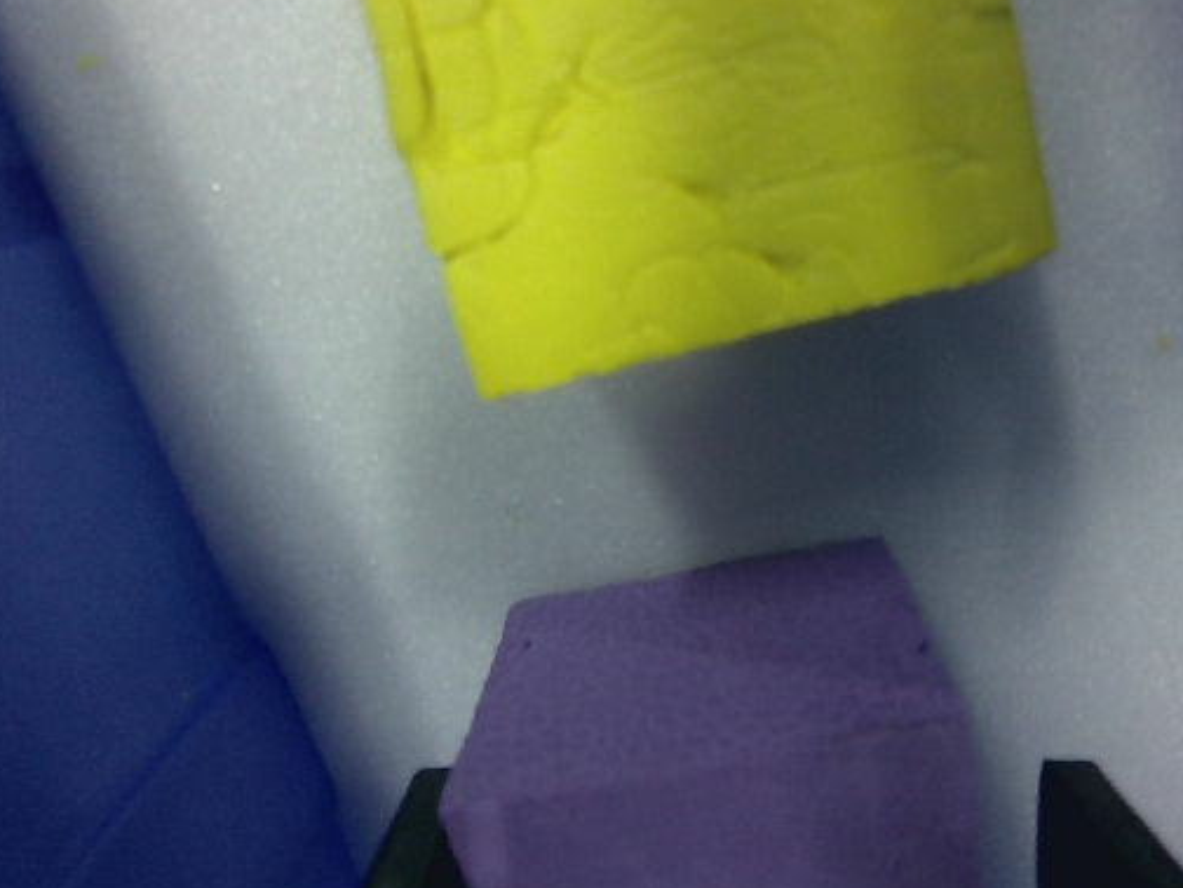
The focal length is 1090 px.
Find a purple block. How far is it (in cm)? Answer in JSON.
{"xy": [721, 792], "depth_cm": 12.8}
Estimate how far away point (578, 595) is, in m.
0.18
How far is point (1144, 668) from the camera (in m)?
0.18
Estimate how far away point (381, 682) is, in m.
0.18
